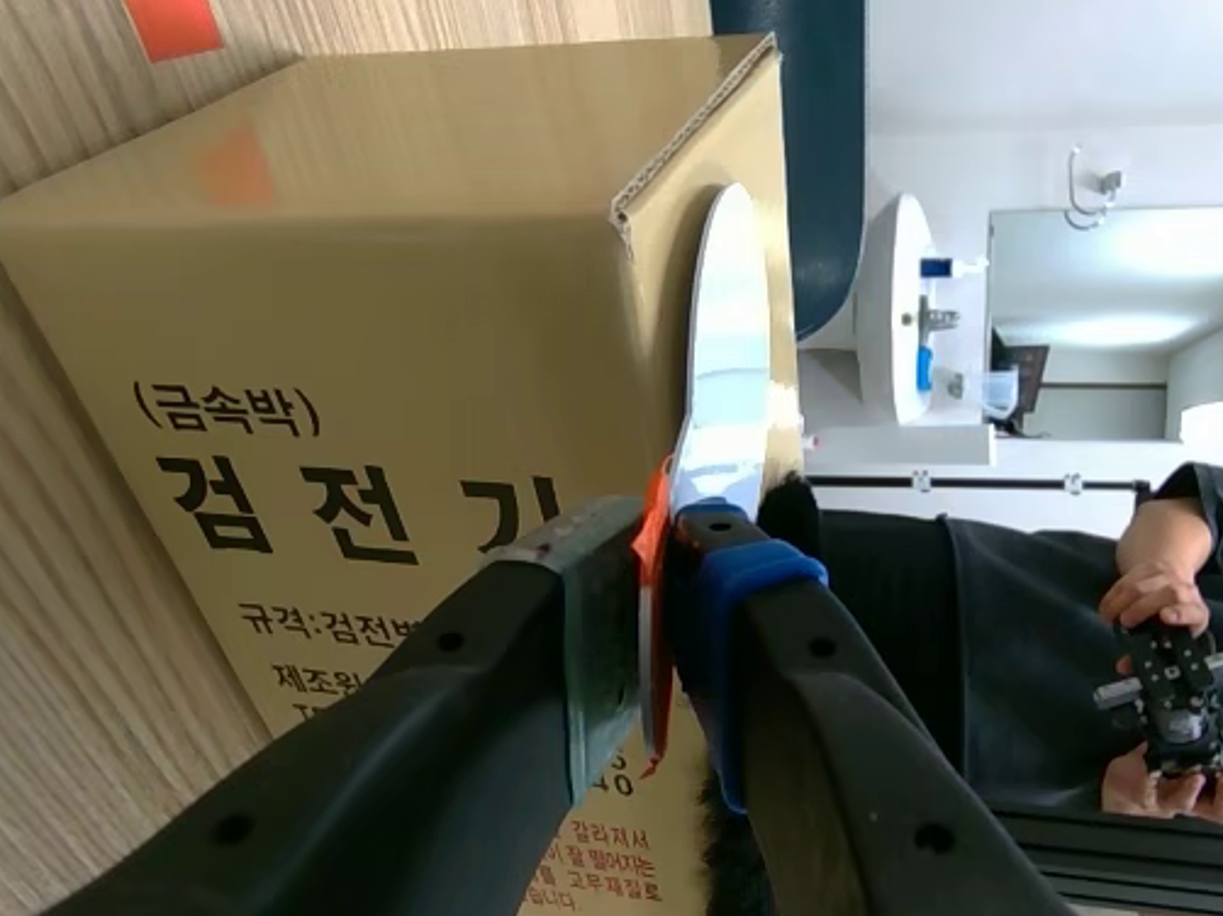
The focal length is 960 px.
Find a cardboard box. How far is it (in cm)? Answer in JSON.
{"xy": [327, 247], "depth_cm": 12.2}
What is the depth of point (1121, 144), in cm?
266.8
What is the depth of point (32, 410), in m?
0.150
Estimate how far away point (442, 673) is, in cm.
7.4
